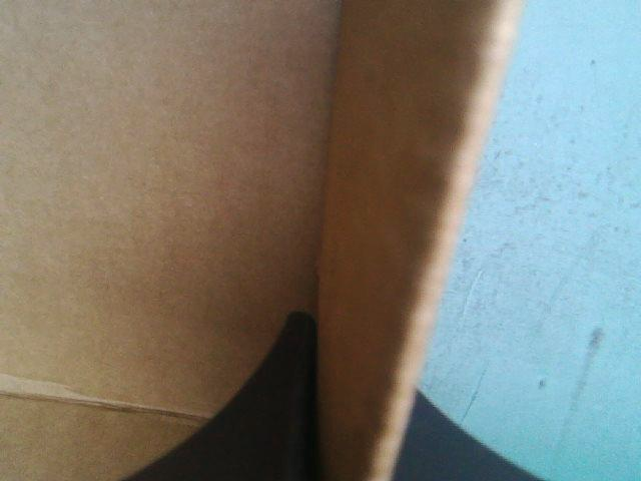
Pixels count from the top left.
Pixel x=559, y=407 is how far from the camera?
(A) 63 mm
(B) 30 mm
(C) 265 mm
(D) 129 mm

C

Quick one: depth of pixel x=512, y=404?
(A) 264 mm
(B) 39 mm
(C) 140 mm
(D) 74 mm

A

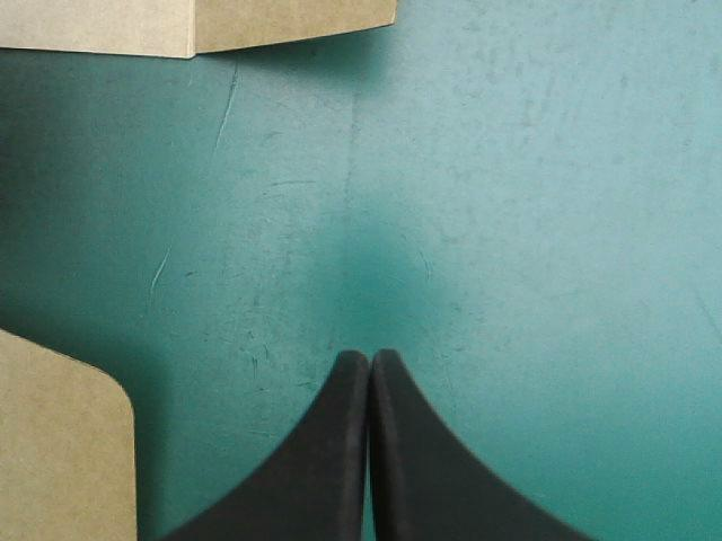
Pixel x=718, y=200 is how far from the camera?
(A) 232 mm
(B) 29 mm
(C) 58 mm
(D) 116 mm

A

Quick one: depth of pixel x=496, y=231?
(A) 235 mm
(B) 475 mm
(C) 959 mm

A

